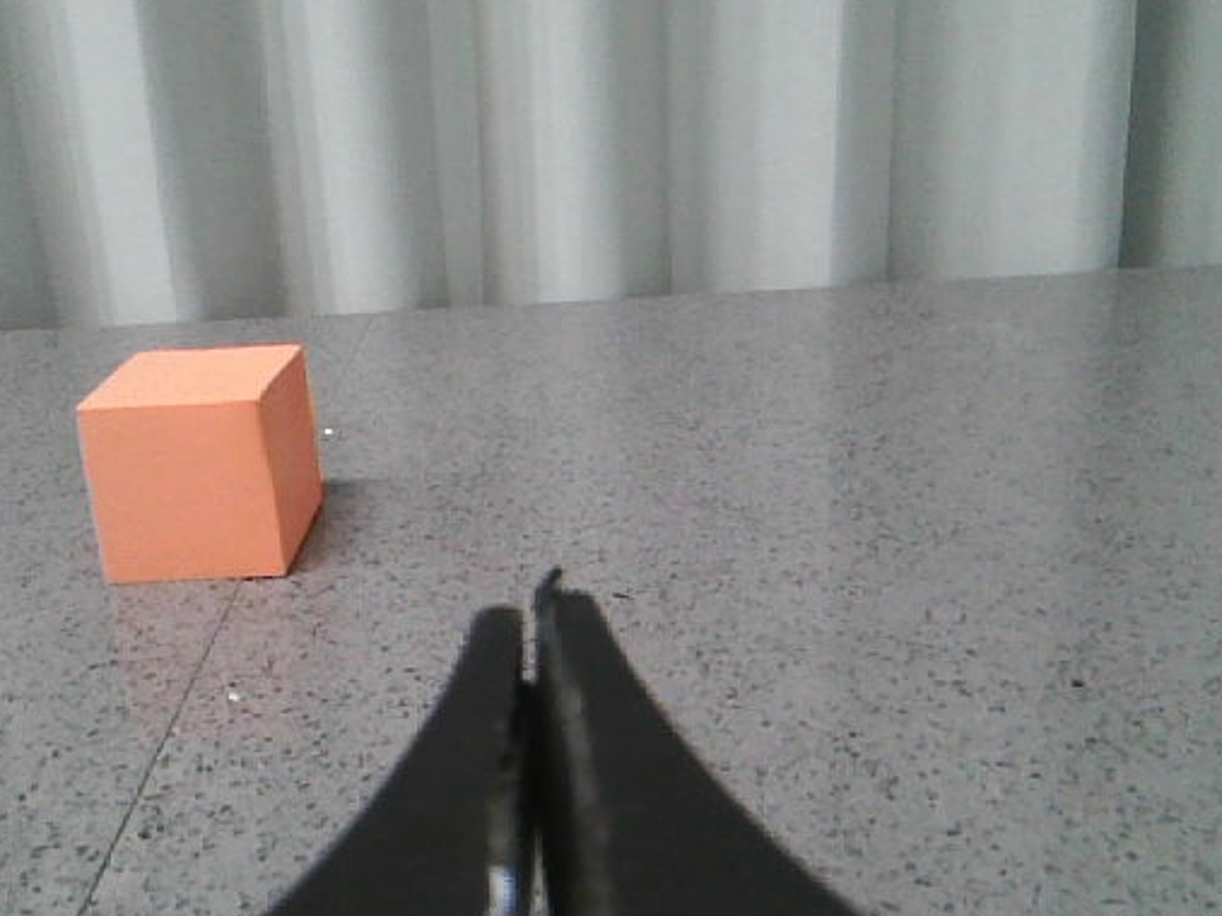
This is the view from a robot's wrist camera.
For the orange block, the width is 8.1 cm.
